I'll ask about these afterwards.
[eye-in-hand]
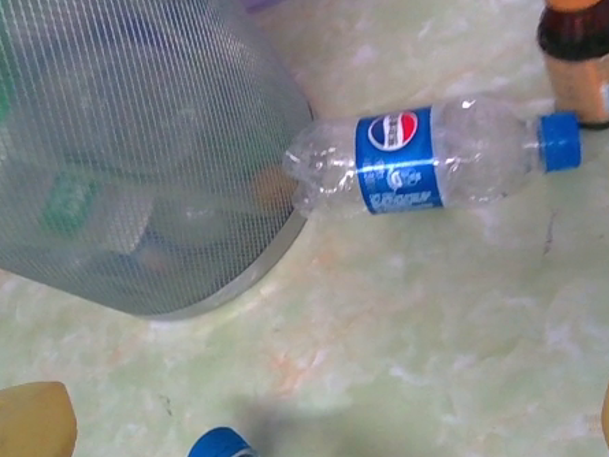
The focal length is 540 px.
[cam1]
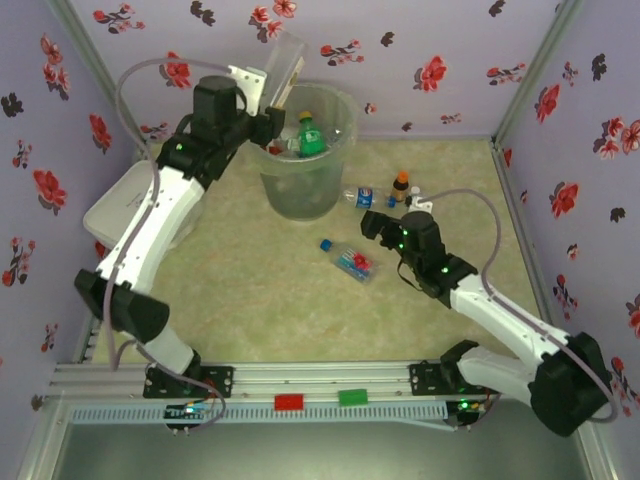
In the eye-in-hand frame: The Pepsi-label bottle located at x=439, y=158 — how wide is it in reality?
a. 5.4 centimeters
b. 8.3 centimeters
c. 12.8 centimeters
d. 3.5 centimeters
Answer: a.
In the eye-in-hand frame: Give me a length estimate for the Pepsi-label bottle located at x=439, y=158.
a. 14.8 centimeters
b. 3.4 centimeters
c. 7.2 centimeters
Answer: a.
